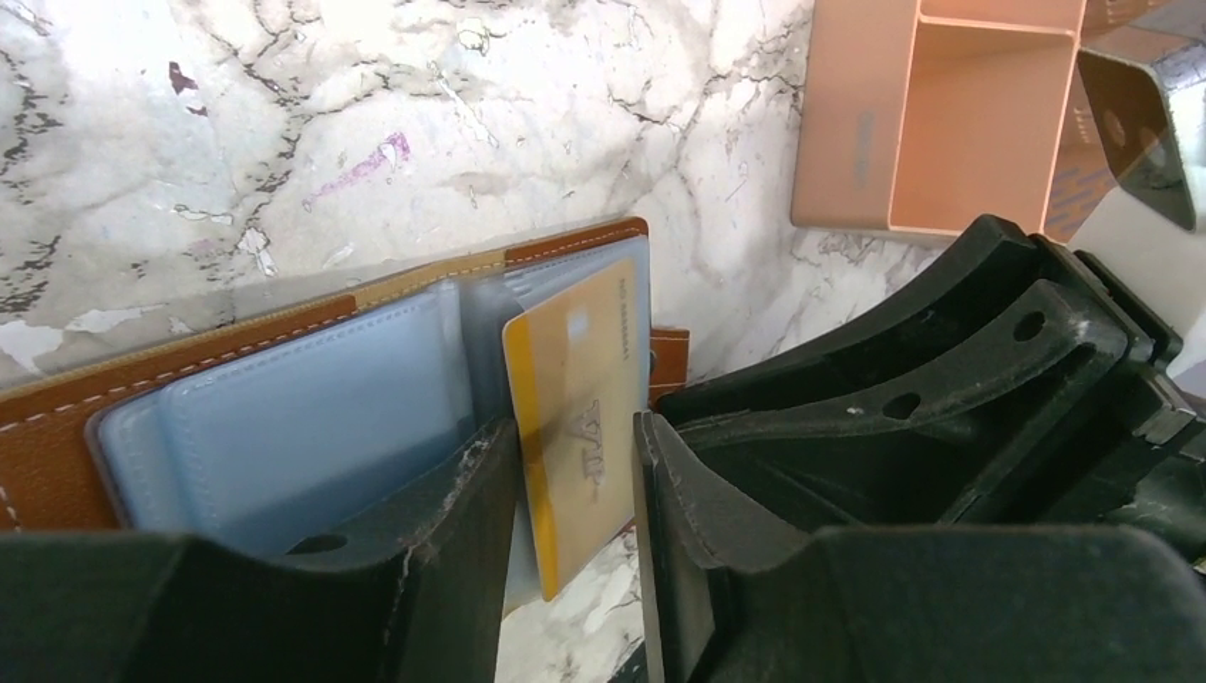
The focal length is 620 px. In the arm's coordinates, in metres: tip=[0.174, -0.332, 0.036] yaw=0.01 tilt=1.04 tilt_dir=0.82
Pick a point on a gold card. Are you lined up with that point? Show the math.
Gold card: at (571, 340)
Spot straight below the gripper: (551, 419)
Offset right in the image: about 0.006 m
Offset up in the image: about 0.019 m
Image right, in the arm's axes = (cos(yaw), sin(yaw)) = (cos(0.01), sin(0.01)) = (1.000, 0.010)
Image up, in the arm's axes = (-sin(yaw), cos(yaw)) = (-0.010, 1.000)
Move = offset right * image right + offset up * image up = 0.006 * (1.000, 0.010) + 0.019 * (-0.010, 1.000) = (0.006, 0.019) m
New position = tip + move = (0.174, -0.332) + (0.006, 0.019) = (0.180, -0.313) m
Length of the move = sqrt(0.006^2 + 0.019^2) = 0.01992 m
Lined up (within 0.02 m)? 0.01992 < 0.02, so yes
